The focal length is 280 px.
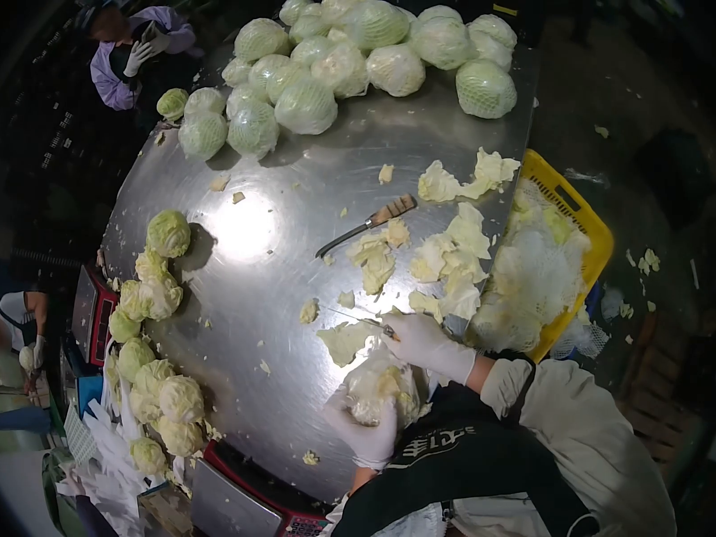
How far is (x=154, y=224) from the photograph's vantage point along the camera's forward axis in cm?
48.3

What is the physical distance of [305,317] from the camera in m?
0.49

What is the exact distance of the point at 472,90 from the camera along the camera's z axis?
1.319 feet

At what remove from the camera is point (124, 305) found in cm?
48.8

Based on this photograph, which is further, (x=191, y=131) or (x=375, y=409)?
(x=191, y=131)

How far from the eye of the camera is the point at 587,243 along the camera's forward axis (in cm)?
64.2

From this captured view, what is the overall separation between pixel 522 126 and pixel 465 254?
0.34 metres

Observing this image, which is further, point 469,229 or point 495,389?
point 469,229

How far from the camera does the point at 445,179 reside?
47.8cm

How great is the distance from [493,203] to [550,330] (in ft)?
1.30

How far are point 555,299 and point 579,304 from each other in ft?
0.42

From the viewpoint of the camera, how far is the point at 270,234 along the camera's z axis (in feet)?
1.79

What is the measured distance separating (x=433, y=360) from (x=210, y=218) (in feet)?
1.91

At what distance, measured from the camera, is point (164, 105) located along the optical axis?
2.007 ft

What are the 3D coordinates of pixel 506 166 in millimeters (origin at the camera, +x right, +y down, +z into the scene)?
(292, -203, 461)

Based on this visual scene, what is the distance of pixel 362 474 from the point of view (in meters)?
0.30

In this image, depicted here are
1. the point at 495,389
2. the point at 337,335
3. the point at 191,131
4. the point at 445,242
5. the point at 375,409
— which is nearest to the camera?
the point at 495,389

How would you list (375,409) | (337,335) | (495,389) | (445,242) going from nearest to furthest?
(495,389) < (375,409) < (445,242) < (337,335)

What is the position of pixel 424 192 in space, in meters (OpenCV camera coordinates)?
(0.120, -0.138, 0.473)

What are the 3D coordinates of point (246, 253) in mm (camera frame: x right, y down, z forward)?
(-235, -32, 549)

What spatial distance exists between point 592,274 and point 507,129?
0.49 m

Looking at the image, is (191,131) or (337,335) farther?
(191,131)

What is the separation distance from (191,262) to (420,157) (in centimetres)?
56.8
